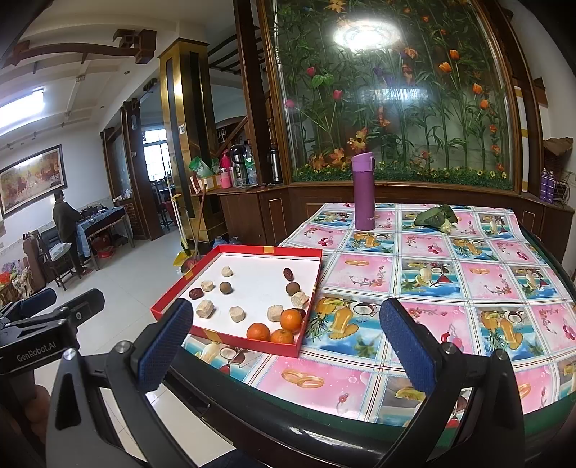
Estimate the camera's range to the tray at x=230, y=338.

27.7 centimeters

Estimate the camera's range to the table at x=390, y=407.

16.5 centimeters

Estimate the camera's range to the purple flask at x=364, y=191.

58.5 centimeters

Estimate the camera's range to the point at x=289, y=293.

37.8 centimeters

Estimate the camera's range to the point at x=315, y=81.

131.8 centimeters

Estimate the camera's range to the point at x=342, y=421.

16.6 centimeters

